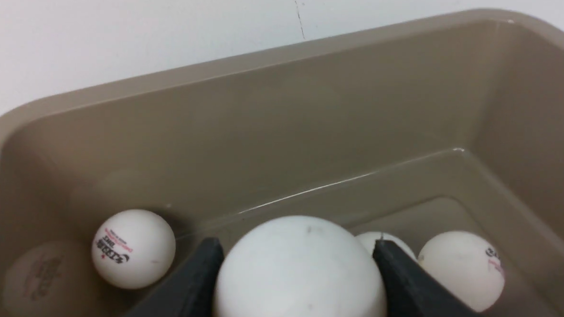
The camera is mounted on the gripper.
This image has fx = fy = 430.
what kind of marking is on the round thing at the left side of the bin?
it has a small printed logo with dark and reddish lettering.
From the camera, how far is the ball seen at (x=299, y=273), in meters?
0.087
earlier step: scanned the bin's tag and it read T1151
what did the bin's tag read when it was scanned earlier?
the bin's tag read T1151.
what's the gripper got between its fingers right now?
it's got a white ball between its fingers.
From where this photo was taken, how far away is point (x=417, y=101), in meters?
0.256
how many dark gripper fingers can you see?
two fingers
